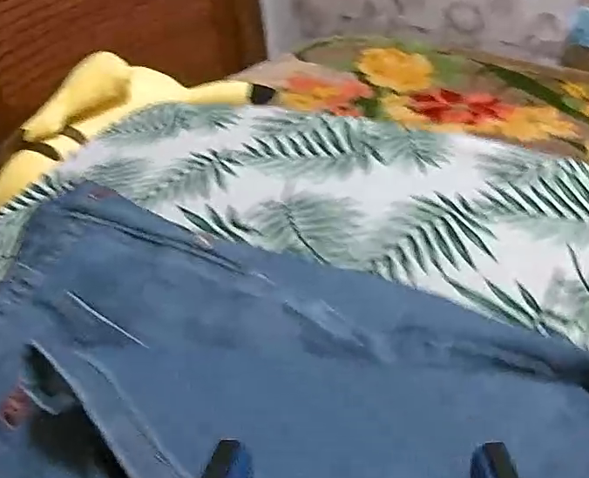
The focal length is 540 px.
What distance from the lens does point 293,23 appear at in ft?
7.372

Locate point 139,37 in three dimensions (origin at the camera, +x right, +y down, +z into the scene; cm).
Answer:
(-31.7, -41.7, 105.7)

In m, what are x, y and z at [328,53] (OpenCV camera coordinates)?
(0.079, -0.497, 1.430)

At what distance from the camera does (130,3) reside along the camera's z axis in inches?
39.79

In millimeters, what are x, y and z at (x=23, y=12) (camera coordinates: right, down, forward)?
(-452, -391, 799)

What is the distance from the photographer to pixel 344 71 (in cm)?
131.2

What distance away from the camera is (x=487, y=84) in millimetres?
1232

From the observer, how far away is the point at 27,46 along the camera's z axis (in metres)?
0.828

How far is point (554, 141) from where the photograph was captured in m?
1.010

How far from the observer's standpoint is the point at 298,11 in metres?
2.208

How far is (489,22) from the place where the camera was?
6.100ft

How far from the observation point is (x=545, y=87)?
122.5 cm
